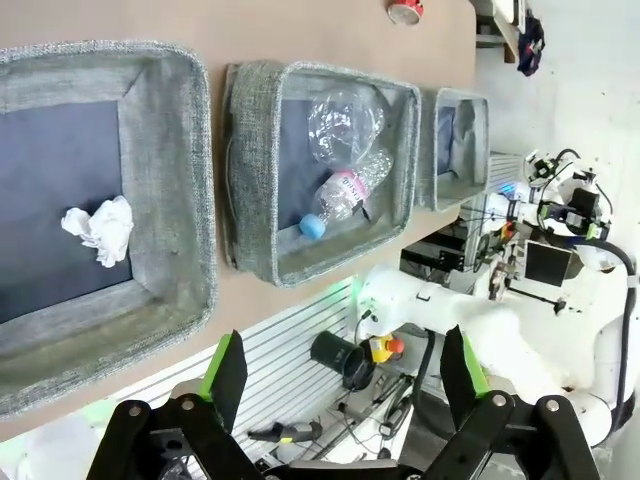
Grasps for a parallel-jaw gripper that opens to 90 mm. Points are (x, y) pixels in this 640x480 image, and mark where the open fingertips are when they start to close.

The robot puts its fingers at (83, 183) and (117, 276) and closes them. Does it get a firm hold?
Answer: Yes

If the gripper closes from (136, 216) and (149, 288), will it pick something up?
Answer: No

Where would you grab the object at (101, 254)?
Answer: [[60, 243], [133, 211]]

